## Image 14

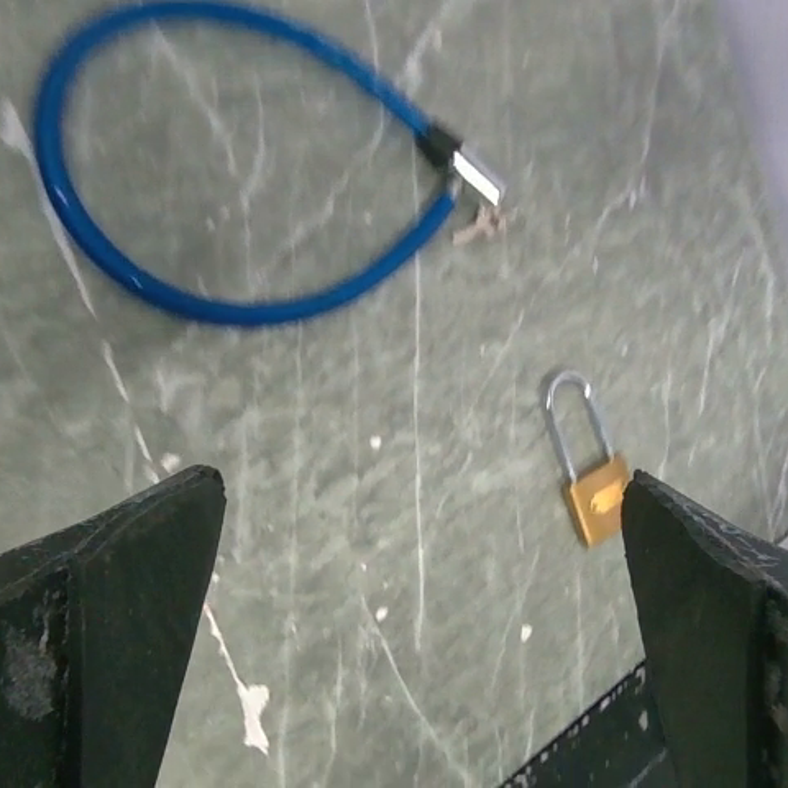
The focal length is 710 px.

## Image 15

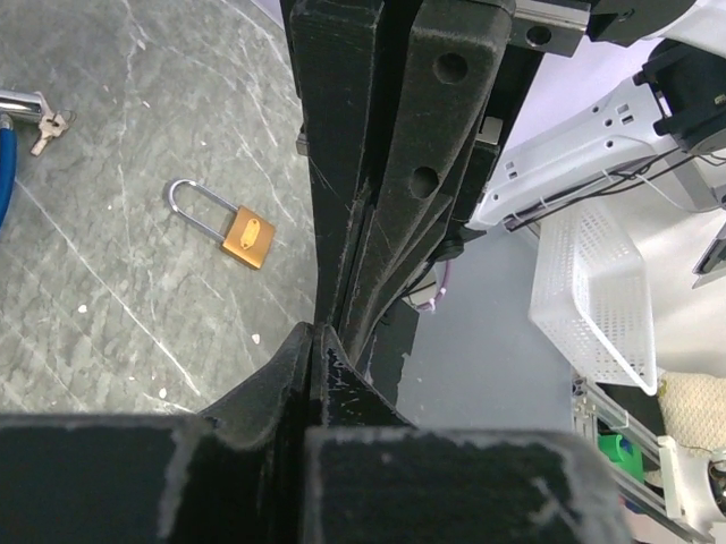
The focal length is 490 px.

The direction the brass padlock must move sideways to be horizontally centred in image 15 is right.
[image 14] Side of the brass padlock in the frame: right.
